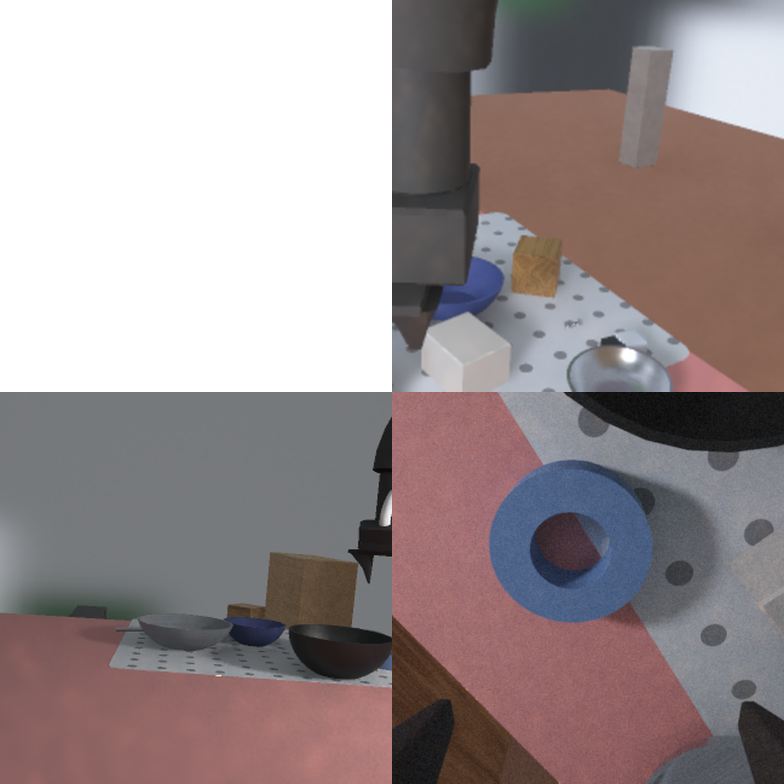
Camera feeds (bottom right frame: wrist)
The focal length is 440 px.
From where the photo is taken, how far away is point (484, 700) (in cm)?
23.0

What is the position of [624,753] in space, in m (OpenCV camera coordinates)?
(0.020, 0.092, 0.244)

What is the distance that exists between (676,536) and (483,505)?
0.083m

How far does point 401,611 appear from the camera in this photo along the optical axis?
0.208 meters

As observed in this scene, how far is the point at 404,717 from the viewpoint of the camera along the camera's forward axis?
1.627 feet

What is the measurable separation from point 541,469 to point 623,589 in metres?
0.057

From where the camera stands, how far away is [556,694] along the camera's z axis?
228 mm

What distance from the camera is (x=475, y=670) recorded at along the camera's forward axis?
0.222 meters

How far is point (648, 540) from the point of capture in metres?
0.170

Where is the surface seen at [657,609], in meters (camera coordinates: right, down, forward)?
(0.032, 0.010, 0.204)

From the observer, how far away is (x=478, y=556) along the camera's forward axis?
0.640 ft

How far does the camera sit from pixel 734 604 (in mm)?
202

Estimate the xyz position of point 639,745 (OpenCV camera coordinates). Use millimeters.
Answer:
(28, 87, 242)

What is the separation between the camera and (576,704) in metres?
0.230
